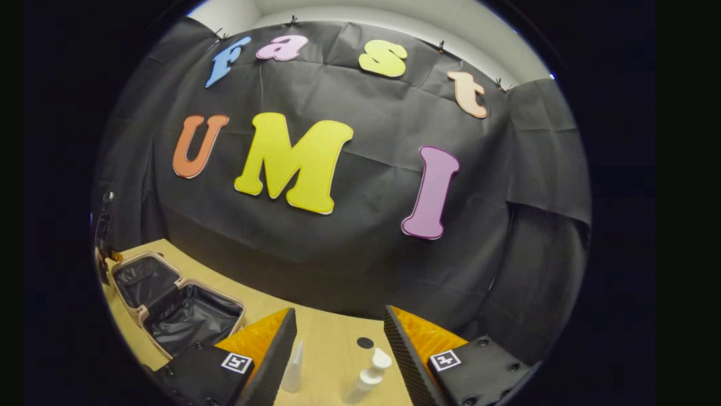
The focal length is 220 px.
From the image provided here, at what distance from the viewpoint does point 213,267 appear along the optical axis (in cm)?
65.5

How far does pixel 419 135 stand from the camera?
65.4cm

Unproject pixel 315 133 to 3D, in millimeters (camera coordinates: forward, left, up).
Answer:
(643, 133, 254)

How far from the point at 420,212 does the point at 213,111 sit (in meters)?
0.835

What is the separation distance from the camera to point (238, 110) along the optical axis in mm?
607

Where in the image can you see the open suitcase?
(175, 305)

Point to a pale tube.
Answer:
(294,370)

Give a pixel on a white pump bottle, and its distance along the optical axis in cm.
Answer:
[366,378], 24.9 cm

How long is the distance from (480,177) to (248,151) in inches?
30.99

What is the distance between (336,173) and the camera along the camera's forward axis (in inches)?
25.50

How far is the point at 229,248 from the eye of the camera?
0.645m

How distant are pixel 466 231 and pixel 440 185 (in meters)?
0.204

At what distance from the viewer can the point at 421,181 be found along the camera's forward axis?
65.0cm

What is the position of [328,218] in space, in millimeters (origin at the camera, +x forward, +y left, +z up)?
(648, 97, -50)

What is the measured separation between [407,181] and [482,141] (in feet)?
1.154

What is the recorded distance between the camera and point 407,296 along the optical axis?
68.3cm

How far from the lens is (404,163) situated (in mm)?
649
